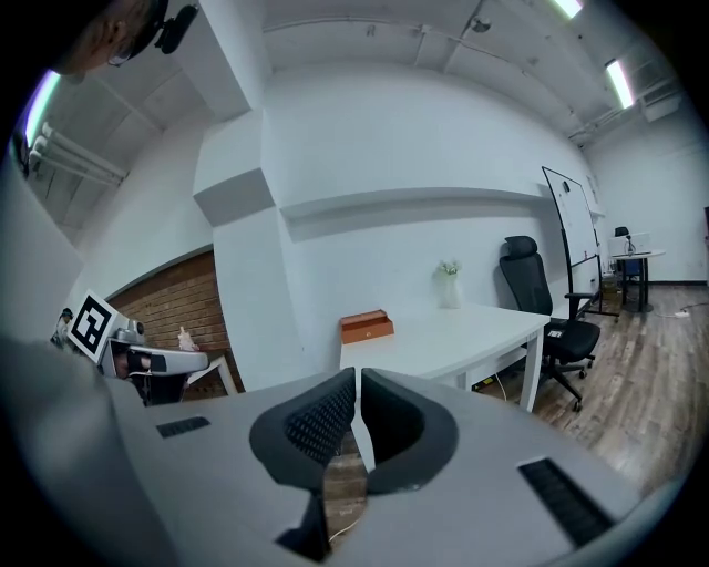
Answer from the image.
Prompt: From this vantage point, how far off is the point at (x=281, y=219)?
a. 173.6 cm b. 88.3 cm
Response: b

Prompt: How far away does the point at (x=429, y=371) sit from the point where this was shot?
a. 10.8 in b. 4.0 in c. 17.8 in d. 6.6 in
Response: c

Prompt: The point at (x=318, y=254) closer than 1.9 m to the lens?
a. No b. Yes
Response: b

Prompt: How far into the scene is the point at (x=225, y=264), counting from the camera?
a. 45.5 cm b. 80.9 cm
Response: b

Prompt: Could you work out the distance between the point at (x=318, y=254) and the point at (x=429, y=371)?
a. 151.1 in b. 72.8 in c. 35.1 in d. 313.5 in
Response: c

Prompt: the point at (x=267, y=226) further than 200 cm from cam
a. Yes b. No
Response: b

